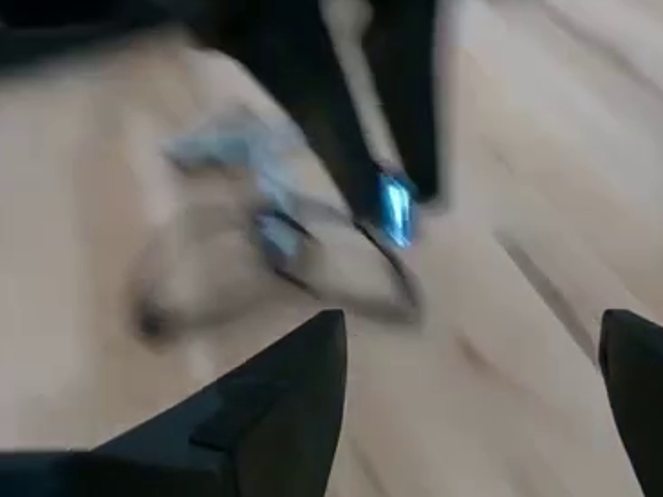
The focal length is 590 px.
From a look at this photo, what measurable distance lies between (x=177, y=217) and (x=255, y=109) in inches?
4.23

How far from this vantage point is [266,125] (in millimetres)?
417

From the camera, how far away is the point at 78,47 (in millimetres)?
509

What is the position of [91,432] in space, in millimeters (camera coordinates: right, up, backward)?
(-109, -85, -291)

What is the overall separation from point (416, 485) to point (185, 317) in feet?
0.492

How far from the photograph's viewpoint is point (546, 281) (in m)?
0.302

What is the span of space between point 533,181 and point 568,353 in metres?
0.119

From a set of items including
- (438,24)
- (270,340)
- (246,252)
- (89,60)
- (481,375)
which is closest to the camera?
(438,24)

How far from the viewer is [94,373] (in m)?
0.311

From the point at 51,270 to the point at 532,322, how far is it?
271 millimetres

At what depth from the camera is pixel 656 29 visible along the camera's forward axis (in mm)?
428

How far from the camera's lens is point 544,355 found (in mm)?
276

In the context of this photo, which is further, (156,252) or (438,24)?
(156,252)

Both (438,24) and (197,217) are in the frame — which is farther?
(197,217)

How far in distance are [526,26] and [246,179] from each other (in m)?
0.263

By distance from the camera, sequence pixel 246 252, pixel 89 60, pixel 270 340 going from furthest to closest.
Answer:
pixel 89 60, pixel 246 252, pixel 270 340

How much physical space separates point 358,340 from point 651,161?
8.60 inches

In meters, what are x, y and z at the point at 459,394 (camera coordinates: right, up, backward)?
(0.061, -0.069, -0.271)

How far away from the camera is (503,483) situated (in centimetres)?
24.3

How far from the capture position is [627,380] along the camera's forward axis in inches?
3.48

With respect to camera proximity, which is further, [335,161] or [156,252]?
[156,252]

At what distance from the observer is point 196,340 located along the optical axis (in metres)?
0.314

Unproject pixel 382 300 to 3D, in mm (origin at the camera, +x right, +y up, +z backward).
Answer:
(28, -28, -311)
